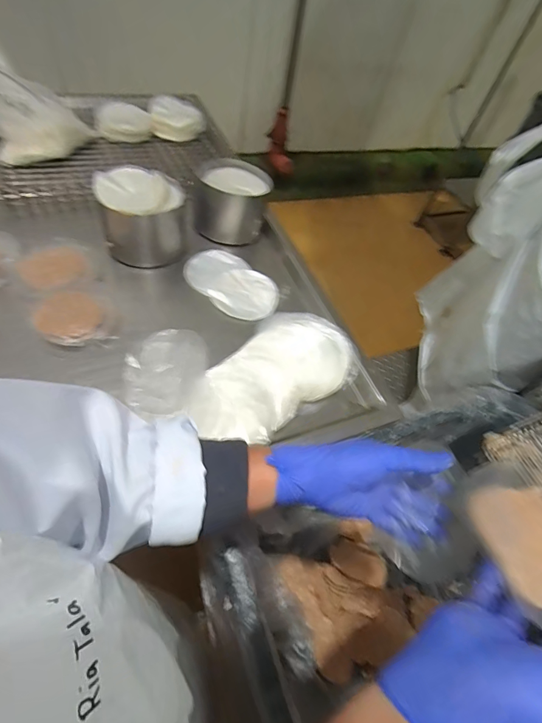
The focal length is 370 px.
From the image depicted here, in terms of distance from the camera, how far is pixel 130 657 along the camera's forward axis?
8.29 inches

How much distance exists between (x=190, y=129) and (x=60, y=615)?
108.1cm

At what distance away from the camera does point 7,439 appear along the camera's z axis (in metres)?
0.229

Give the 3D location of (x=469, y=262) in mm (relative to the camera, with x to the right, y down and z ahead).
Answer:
(517, -257, 966)

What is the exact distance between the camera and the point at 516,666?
0.212m

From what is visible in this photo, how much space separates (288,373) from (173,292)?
26.6cm

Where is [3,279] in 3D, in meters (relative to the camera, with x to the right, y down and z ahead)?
(-0.425, -0.130, 0.581)

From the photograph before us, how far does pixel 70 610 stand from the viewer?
193 mm

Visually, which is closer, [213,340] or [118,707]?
[118,707]

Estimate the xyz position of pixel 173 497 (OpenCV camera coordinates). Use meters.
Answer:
(-0.078, 0.109, 0.293)

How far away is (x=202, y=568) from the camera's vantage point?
51.8cm

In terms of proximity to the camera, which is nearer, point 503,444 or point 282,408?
point 503,444

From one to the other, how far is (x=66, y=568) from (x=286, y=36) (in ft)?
8.409

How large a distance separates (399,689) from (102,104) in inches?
50.41

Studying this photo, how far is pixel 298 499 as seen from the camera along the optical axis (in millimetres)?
322

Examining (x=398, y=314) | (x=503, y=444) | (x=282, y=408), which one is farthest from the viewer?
(x=398, y=314)

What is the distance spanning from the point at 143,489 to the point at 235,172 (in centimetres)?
64.8

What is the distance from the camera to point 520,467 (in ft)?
1.085

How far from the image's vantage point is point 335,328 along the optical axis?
25.32 inches

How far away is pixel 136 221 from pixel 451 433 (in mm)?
602

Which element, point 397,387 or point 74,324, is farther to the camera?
point 397,387

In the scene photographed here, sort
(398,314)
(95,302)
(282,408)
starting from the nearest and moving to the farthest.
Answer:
(282,408) → (95,302) → (398,314)

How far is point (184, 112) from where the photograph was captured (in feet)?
3.164
